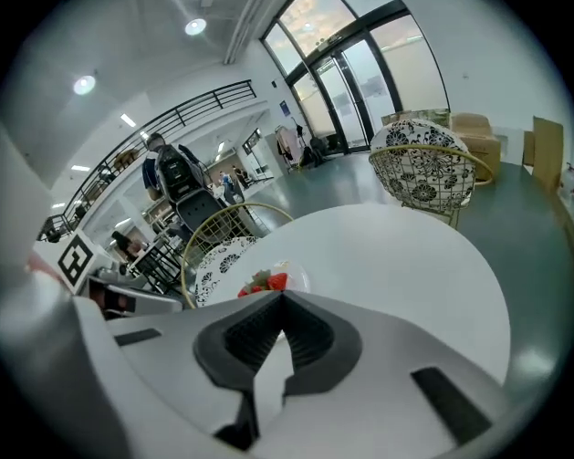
the spot at pixel (x=256, y=152)/the spot at pixel (x=294, y=119) closer to camera: The spot at pixel (x=294, y=119)
distance between the spot at pixel (x=303, y=265) and the spot at pixel (x=296, y=175): 396 cm
the spot at pixel (x=237, y=102) distance from viewpoint: 340 cm
Distance (the spot at pixel (x=309, y=122), the spot at pixel (x=294, y=119)): 50 cm
the spot at pixel (x=296, y=175) depth value: 385 cm
distance the spot at pixel (x=237, y=102) to the spot at pixel (x=256, y=152): 187 cm
the spot at pixel (x=309, y=122) depth value: 356 cm
